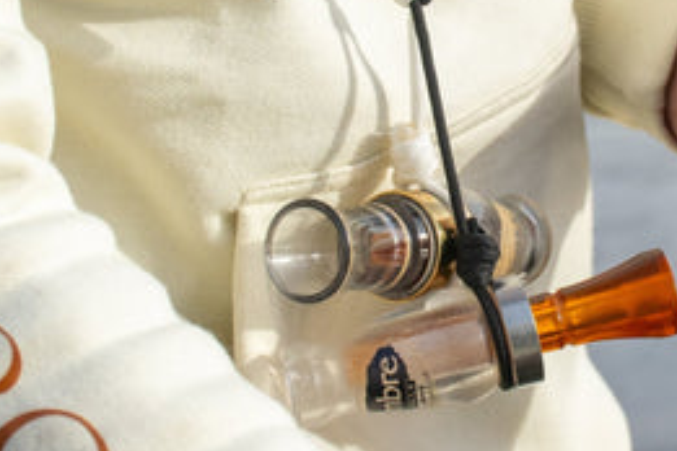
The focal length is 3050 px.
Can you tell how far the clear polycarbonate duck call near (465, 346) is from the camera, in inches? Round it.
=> about 42in
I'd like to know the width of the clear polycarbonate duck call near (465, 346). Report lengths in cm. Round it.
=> about 4cm
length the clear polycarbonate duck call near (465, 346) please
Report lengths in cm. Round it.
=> about 14cm
